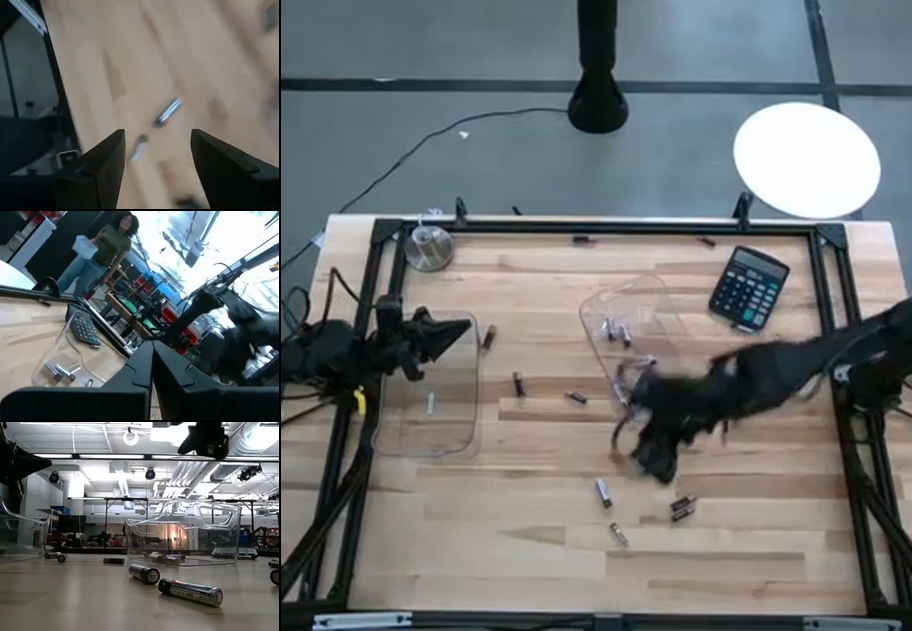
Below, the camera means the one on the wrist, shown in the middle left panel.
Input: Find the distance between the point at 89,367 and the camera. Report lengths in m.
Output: 0.496m
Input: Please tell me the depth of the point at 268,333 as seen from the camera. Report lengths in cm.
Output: 36.4cm
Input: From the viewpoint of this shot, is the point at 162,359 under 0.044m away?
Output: no
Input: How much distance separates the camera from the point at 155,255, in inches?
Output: 200.4in
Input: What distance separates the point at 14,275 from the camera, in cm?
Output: 106.3cm
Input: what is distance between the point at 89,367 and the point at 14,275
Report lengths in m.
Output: 0.894m
